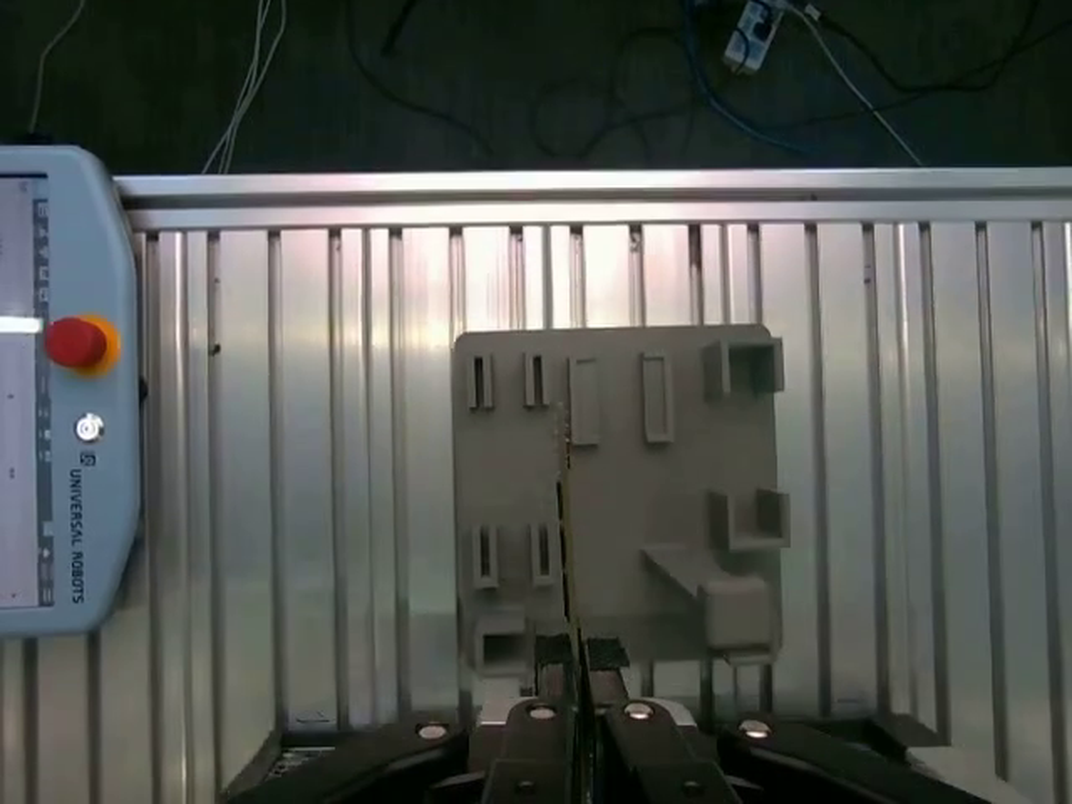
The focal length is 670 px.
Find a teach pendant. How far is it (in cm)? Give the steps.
Location: (59, 386)
Edge pixels: (71, 148), (71, 632)
Apparent size = 632 − 148 = 484 px
Actual size ≈ 29.0 cm
Distance = focal length × actual size / apparent size = 670 × 29.0 / 484 = 40.1 cm
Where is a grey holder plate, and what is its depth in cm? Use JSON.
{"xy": [670, 505], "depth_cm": 42.8}
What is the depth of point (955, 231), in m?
0.447
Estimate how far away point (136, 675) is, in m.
0.422
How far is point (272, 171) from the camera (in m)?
1.281
